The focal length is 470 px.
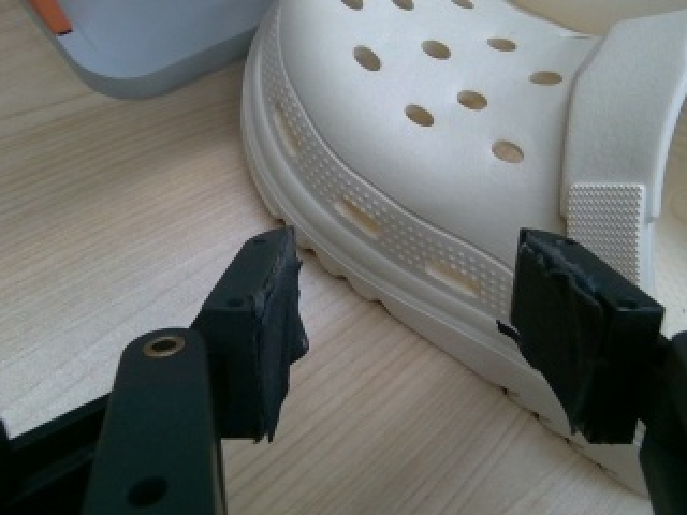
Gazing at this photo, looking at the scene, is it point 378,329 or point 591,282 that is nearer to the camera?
point 591,282

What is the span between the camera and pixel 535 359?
0.302 ft

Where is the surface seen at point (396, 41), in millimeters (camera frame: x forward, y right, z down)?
(143, 16, -67)

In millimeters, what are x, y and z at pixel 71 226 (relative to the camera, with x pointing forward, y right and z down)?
(167, -95, -11)

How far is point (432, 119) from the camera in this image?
0.449 feet

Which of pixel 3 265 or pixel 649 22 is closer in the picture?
pixel 649 22

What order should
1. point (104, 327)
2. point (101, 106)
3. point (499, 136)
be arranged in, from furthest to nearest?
point (101, 106) > point (104, 327) > point (499, 136)

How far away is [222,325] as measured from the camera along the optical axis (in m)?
0.073

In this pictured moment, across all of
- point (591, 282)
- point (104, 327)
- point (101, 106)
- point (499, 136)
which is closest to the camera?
point (591, 282)

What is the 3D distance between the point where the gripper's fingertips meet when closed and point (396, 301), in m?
0.055

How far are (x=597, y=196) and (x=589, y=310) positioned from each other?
5.1cm

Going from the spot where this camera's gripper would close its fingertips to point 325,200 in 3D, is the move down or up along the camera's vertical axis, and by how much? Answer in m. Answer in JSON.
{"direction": "up", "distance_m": 0.021}

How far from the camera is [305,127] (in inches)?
5.77

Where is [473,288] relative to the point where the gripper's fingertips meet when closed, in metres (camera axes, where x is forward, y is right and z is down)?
(0.032, 0.026, 0.008)

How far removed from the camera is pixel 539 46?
0.460 feet

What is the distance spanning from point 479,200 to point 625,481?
0.397 ft

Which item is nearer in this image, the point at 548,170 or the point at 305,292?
the point at 548,170

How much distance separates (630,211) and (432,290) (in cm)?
6.3

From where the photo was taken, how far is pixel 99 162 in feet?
0.582

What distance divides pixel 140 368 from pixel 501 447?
14.5cm

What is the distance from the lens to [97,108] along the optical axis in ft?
0.607

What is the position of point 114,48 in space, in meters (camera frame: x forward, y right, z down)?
(0.185, -0.089, -0.082)

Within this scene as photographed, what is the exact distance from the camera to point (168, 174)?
0.181 metres

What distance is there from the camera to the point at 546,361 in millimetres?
88

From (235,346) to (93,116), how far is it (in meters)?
0.152

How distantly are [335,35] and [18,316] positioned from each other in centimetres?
13.5

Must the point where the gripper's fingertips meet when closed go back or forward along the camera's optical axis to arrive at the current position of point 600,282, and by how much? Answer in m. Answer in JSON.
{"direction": "back", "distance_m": 0.035}
